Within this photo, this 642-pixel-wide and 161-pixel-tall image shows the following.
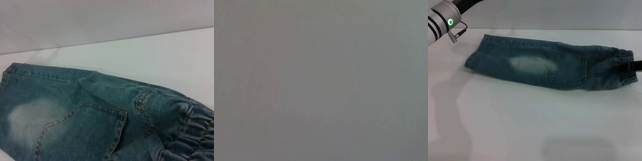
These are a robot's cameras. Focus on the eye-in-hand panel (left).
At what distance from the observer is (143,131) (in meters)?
0.252

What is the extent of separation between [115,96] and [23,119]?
0.612 feet

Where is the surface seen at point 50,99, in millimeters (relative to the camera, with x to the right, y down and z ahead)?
(-108, 35, 375)

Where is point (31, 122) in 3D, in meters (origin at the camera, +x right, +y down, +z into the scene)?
(-0.135, 0.072, 0.356)

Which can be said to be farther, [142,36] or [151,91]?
[142,36]

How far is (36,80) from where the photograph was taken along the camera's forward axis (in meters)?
0.437

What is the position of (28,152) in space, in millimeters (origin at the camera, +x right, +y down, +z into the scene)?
(-126, 111, 317)

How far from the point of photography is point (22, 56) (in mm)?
562

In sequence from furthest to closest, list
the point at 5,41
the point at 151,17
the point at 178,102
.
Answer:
the point at 5,41
the point at 151,17
the point at 178,102

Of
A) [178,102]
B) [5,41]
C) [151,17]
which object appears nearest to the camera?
[178,102]

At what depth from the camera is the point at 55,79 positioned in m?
0.405

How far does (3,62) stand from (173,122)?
54.4cm

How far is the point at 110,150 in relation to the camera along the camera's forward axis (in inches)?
10.00

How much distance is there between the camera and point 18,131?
358 mm

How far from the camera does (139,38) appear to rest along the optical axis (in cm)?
37.7

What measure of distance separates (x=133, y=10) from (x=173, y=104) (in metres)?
0.171

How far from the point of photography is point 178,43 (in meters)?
0.327

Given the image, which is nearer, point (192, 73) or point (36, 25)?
point (192, 73)

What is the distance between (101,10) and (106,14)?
11mm

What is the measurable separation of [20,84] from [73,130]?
0.226 metres

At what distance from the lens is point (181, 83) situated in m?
0.284

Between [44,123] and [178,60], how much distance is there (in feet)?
0.780

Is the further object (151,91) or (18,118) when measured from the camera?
(18,118)
